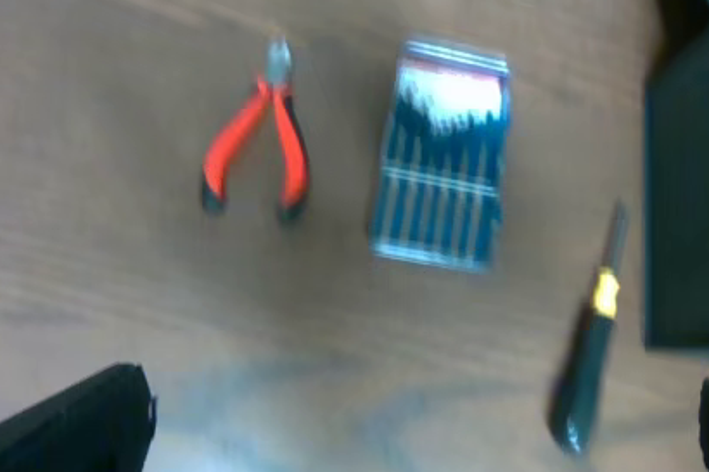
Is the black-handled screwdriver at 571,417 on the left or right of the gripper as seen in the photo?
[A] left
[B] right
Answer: [B]
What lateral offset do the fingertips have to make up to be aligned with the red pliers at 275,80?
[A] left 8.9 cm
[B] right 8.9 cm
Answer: [A]
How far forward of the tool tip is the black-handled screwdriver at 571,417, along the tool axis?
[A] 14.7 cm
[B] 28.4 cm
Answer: [A]
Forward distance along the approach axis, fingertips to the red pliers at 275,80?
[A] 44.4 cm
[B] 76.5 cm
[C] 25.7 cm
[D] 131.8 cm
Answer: [C]
